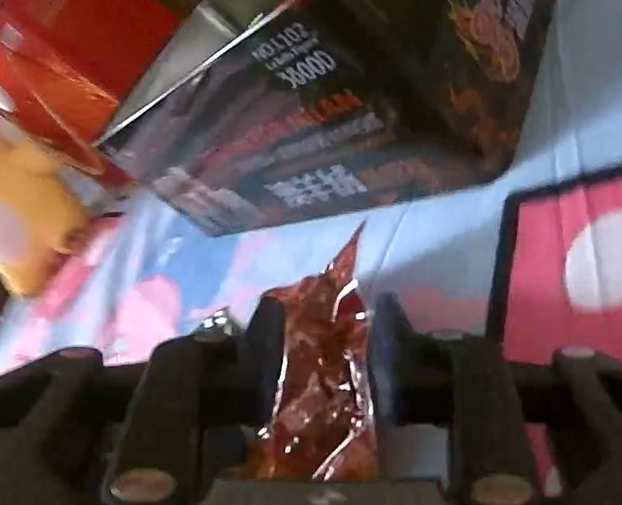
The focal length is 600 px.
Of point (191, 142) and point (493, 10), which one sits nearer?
point (493, 10)

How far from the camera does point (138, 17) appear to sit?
46.7 centimetres

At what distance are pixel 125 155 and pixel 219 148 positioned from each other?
2.94 inches

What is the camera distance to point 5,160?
562 millimetres

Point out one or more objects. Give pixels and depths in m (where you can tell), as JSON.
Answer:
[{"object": "red gift bag", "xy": [71, 50], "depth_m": 0.433}, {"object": "red packet", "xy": [321, 379]}]

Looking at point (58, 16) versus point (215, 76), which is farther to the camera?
point (58, 16)

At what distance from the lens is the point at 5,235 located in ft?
1.886

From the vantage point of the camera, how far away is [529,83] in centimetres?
19.2

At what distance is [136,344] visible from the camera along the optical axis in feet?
1.085

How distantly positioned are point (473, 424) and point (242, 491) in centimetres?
3.0

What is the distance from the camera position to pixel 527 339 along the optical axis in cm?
14.2

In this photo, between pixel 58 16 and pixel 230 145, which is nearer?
pixel 230 145

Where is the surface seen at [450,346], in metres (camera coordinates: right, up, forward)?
(0.023, -0.016, 0.097)

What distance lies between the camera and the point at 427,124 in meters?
0.171

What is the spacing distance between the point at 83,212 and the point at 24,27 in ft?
0.763

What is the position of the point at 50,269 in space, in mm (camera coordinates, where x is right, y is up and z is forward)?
(-286, -25, 627)

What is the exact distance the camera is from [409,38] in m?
0.162
